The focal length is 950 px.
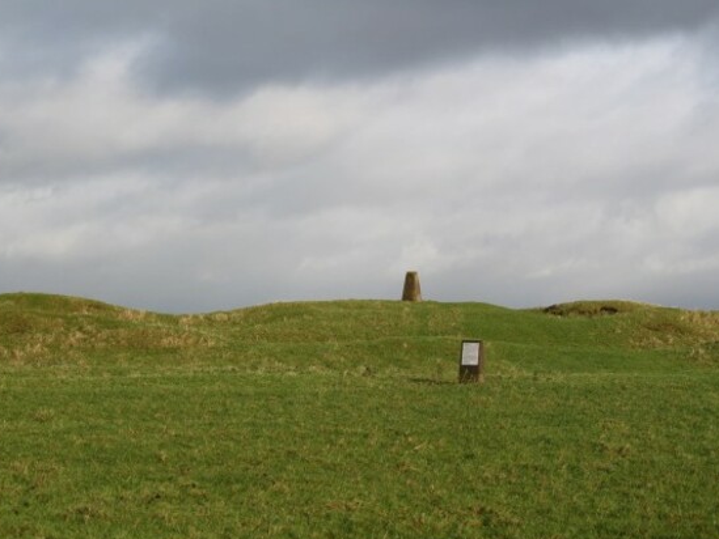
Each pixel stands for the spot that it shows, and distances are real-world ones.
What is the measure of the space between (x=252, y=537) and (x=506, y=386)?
16.7m

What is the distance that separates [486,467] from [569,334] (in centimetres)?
3750

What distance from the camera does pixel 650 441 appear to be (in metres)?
21.3

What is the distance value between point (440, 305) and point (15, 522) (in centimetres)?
5030

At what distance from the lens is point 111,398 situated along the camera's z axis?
25.0 m

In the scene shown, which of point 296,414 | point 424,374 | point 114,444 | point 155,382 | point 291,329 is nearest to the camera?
point 114,444

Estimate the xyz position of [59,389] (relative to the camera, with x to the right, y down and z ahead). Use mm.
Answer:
(-8432, 3371, 26552)

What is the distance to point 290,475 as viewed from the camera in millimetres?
17329

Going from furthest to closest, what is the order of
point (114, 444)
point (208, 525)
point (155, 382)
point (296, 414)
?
point (155, 382) → point (296, 414) → point (114, 444) → point (208, 525)

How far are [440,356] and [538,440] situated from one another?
72.5 feet

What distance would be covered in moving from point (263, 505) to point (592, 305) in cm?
6005

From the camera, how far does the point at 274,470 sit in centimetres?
1768

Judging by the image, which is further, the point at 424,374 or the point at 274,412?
the point at 424,374

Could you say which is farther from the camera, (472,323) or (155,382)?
(472,323)

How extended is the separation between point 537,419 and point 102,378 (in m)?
13.7

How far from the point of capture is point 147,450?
747 inches

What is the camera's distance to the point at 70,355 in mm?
41837

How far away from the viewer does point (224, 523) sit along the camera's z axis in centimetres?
1442

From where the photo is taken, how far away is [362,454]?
1909 cm

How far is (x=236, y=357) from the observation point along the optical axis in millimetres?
40872

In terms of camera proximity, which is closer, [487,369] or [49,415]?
[49,415]

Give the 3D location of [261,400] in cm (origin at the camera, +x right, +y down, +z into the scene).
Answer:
(-260, 349, 2512)

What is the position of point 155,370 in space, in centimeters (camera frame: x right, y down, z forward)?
(-729, 362, 3374)
